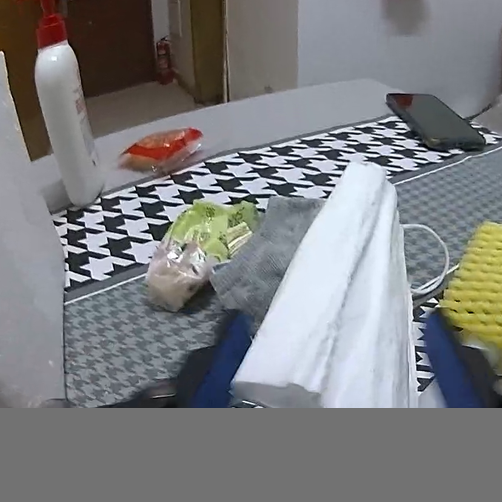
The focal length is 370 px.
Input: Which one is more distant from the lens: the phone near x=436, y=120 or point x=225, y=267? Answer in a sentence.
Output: Of the phone near x=436, y=120 and point x=225, y=267, the more distant from the viewpoint is the phone near x=436, y=120.
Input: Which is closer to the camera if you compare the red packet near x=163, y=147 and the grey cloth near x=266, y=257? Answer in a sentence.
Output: Measured from the camera, the closer of the red packet near x=163, y=147 and the grey cloth near x=266, y=257 is the grey cloth.
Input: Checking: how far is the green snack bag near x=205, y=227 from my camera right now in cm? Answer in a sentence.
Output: The distance between the lens and the green snack bag near x=205, y=227 is 23.4 cm.
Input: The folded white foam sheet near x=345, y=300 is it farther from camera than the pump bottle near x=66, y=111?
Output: no
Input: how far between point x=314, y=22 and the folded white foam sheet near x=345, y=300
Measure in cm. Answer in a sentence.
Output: Measured in 3D, the distance from point x=314, y=22 to the folded white foam sheet near x=345, y=300 is 136.7 cm.
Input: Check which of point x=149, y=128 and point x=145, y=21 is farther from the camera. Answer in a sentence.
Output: Between point x=149, y=128 and point x=145, y=21, the more distant from the lens is point x=145, y=21.
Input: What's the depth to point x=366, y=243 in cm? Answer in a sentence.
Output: The range from the camera to point x=366, y=243 is 12.6 cm.
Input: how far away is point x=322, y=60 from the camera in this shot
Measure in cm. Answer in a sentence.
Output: The z-distance from the camera to point x=322, y=60 is 135.8 cm.
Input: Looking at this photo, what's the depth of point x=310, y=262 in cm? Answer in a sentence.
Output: Point x=310, y=262 is at a depth of 11.5 cm.
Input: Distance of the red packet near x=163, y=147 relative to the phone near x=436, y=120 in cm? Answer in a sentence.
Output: The distance separating the phone near x=436, y=120 and the red packet near x=163, y=147 is roughly 31.3 cm.
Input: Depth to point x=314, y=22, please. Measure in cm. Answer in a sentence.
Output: In this image, the depth of point x=314, y=22 is roughly 126.1 cm.
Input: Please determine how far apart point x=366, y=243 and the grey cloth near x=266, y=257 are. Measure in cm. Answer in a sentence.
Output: The Euclidean distance from point x=366, y=243 to the grey cloth near x=266, y=257 measures 6.6 cm.
